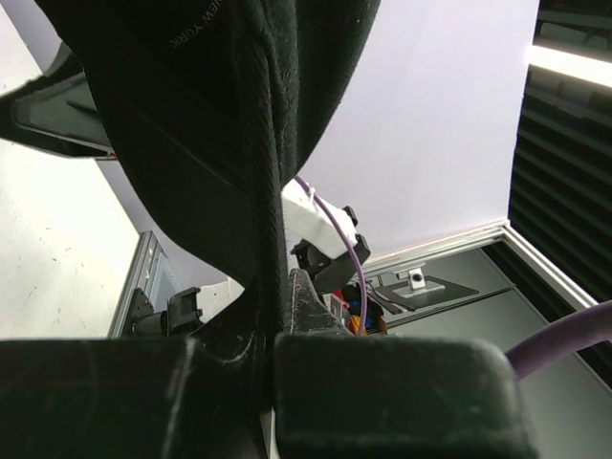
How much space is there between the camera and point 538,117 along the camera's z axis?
249.2 centimetres

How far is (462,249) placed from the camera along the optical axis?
1.081m

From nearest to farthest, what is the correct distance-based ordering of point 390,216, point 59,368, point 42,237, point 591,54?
point 59,368, point 42,237, point 390,216, point 591,54

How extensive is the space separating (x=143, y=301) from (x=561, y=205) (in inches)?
114.14

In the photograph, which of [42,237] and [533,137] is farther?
[533,137]

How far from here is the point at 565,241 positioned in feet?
8.763

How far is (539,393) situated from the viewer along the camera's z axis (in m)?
2.702

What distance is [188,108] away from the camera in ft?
0.339

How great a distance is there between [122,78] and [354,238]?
0.485 metres

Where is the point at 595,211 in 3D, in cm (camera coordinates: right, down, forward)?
(186.1, -13.4, 233.0)

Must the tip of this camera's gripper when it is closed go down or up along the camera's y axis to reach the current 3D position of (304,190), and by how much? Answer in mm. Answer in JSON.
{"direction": "up", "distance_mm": 74}

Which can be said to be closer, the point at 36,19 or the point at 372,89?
the point at 36,19

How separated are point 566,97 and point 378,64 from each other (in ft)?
7.048

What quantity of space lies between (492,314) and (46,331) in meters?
3.549

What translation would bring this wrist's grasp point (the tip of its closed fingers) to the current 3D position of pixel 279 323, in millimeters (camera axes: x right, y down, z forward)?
(1, 4, -63)

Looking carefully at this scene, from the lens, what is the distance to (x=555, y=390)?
2.690m

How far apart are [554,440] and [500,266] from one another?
1583 millimetres

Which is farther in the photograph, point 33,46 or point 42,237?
point 33,46

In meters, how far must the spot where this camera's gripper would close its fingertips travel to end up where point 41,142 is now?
0.255

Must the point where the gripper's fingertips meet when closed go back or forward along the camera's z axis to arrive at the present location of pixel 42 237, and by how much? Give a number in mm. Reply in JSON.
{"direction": "forward", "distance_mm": 368}

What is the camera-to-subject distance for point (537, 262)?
94.7 centimetres

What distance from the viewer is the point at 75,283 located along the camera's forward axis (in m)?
0.562

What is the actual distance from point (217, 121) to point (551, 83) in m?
2.918

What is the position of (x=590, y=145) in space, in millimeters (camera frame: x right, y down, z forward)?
(1689, -506, 2149)

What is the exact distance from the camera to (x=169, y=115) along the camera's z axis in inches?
4.06

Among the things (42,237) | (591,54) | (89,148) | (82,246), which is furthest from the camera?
(591,54)

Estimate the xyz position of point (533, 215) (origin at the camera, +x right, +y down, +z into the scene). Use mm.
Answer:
(1845, -138, 2930)
